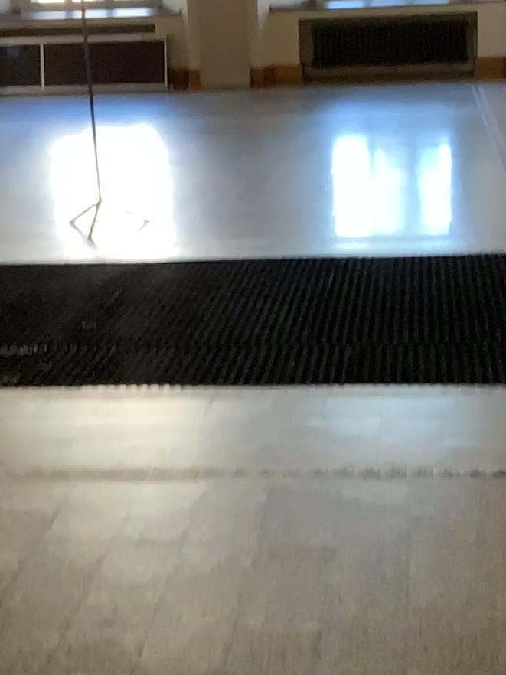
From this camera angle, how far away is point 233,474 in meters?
3.67

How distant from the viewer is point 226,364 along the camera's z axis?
4.58m

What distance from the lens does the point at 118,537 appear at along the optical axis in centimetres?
332

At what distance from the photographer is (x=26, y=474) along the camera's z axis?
374 centimetres

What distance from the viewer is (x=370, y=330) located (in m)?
4.83

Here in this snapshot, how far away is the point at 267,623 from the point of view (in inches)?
113

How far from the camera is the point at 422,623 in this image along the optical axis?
2.83 m
